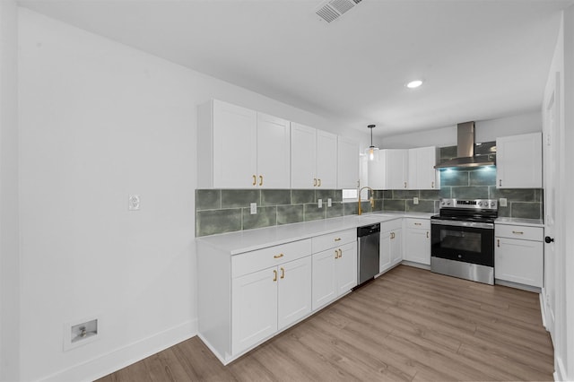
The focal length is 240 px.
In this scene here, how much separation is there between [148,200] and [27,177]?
0.75 meters

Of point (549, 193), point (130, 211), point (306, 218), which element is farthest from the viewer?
point (306, 218)

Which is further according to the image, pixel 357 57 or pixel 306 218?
pixel 306 218

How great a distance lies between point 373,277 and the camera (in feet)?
12.4

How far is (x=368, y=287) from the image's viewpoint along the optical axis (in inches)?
138

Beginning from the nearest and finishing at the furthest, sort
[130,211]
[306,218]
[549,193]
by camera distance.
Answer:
[130,211] < [549,193] < [306,218]

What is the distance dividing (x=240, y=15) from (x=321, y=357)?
270 cm

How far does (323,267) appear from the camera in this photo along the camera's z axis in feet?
9.13

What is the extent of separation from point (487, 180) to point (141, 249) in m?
5.17

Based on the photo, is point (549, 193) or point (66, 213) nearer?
point (66, 213)

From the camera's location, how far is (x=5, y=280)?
143cm

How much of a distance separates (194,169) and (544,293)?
4304 mm

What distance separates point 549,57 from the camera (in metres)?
2.21

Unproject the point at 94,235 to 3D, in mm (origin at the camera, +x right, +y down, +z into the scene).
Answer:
(-1479, 341, 1880)

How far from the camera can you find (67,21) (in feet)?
5.76

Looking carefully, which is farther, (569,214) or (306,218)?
(306,218)

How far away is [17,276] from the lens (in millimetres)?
1574

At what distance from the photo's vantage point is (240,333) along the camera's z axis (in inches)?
78.9

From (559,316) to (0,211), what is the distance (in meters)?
3.64

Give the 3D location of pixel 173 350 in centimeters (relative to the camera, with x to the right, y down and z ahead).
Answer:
(-101, 142, 218)

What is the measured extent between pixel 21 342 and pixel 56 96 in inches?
66.0

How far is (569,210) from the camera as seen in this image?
1.56m

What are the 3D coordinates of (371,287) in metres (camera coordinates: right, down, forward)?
(1.22, 1.39, 3.52)
